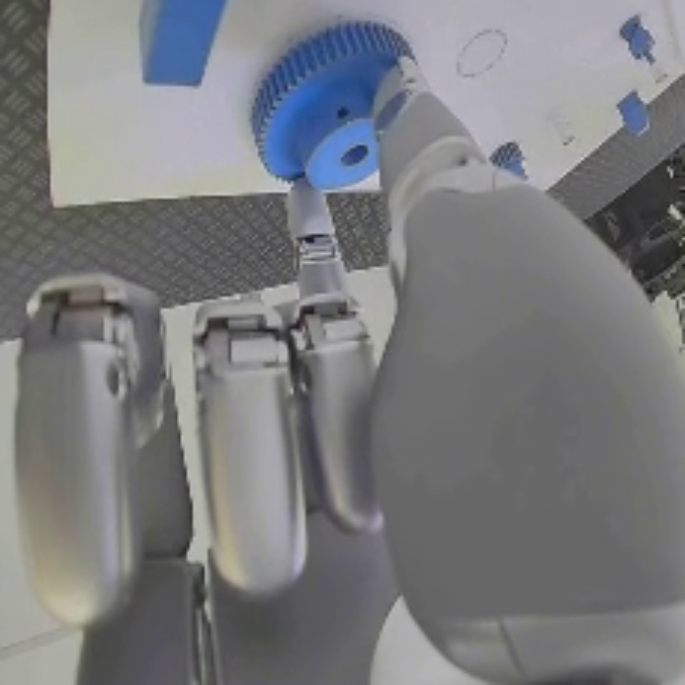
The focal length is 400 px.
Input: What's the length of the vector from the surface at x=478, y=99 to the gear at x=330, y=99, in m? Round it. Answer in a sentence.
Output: The distance from the surface at x=478, y=99 to the gear at x=330, y=99 is 0.10 m.
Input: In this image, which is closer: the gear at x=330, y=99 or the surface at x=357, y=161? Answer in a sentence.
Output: Of the gear at x=330, y=99 and the surface at x=357, y=161, the shallower in depth is the gear at x=330, y=99.
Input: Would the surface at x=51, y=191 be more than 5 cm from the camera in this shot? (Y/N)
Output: Y
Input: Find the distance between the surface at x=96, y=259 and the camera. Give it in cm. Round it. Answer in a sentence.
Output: From where the picture was taken, the surface at x=96, y=259 is about 16 cm away.
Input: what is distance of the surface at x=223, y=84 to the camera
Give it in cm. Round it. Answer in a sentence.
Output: The distance from the camera to the surface at x=223, y=84 is 11 cm.
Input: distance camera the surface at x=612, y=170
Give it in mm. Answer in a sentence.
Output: From the viewpoint of this photo, the surface at x=612, y=170 is 412 mm away.
